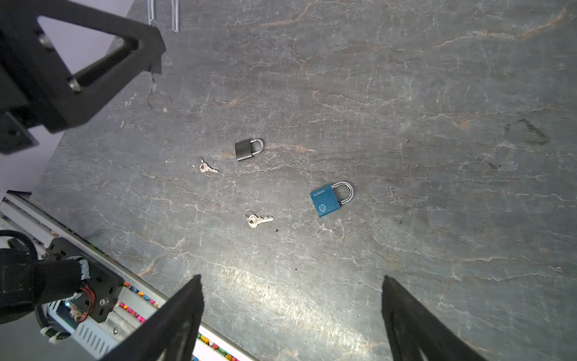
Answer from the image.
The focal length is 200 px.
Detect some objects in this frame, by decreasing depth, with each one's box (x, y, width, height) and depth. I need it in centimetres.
black padlock: [235, 138, 29, 23], 35.2 cm
silver key: [247, 214, 26, 14], 33.4 cm
blue padlock: [310, 181, 44, 36], 30.2 cm

